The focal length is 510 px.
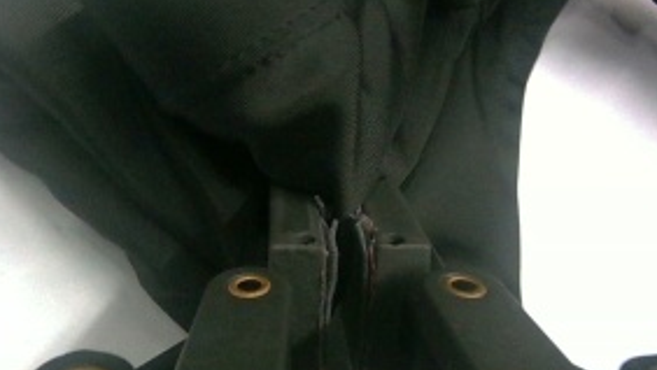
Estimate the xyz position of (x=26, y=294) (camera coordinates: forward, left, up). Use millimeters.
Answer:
(99, 63, -23)

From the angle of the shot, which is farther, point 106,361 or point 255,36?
point 255,36

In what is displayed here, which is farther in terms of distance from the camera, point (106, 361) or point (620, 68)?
point (620, 68)

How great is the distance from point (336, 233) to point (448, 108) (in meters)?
0.103

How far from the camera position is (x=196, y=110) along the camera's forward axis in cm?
9.2

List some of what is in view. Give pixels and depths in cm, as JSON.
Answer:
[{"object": "cloth", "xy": [276, 61], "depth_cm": 9.2}]

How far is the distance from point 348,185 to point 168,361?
0.045 meters

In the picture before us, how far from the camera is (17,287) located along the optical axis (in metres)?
0.099

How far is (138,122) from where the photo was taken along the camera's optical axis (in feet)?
0.312

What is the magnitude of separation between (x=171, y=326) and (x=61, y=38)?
2.29 inches

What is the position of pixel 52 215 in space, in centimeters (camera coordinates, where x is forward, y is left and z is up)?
(10.5, 6.0, -0.7)

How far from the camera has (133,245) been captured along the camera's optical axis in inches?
3.70

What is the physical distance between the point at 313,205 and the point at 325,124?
0.015 metres

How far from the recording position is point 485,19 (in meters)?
0.207

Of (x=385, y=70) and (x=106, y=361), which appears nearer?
(x=106, y=361)

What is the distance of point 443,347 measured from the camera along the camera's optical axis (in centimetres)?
6.6

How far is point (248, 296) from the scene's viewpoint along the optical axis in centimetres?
7.1

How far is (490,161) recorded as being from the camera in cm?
17.7
